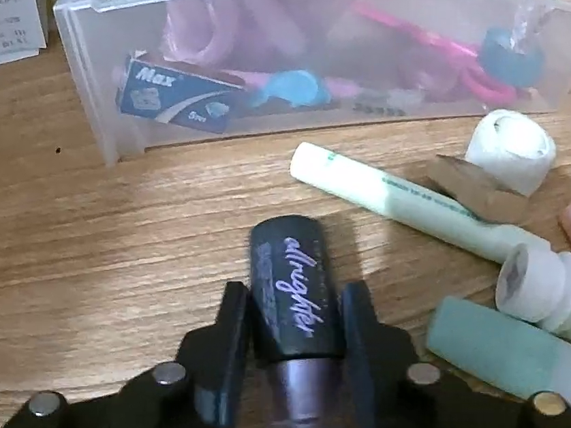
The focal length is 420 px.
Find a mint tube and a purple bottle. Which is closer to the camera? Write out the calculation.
Mint tube: pixel (400, 197), depth ≈ 15.0 cm
Purple bottle: pixel (301, 362), depth ≈ 10.2 cm
Compare the depths: 10.2 < 15.0
Closer to the camera: purple bottle
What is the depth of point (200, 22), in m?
0.133
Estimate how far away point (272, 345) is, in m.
0.106
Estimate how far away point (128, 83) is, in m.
0.145
